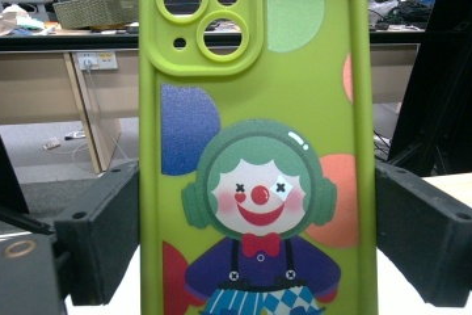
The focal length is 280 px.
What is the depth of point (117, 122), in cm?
214.9
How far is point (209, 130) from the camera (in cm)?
8.1
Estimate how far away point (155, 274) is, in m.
0.079
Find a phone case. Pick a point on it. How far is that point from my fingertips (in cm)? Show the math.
Where the fingertips would meet: pixel (256, 174), depth ≈ 11.2 cm
Phone case: pixel (258, 213), depth ≈ 8.1 cm
Forward = object depth − fingertip depth = 8.1 − 11.2 = -3.1 cm
Right of the fingertips ≈ -0.2 cm
Down from the fingertips ≈ 0.9 cm
Total distance = √(forward² + right² + down²) = √((-3.1)² + (-0.2)² + 0.9²) = 3.2 cm
